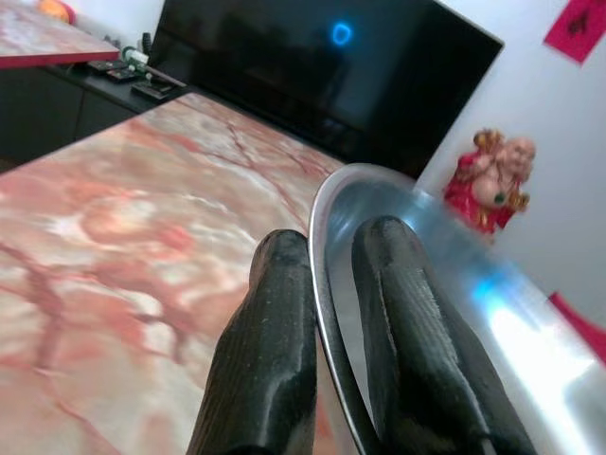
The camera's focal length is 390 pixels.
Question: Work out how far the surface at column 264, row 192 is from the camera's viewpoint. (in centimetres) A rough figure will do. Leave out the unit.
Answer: 60

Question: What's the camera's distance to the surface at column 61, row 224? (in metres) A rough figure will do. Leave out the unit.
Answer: 0.33

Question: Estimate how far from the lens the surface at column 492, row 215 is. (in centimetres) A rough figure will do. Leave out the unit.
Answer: 145

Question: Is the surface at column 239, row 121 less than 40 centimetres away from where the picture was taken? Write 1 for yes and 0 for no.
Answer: 0

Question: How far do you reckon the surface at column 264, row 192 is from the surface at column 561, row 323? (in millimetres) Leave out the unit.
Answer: 458

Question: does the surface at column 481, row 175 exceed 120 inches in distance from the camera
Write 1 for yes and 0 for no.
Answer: 0

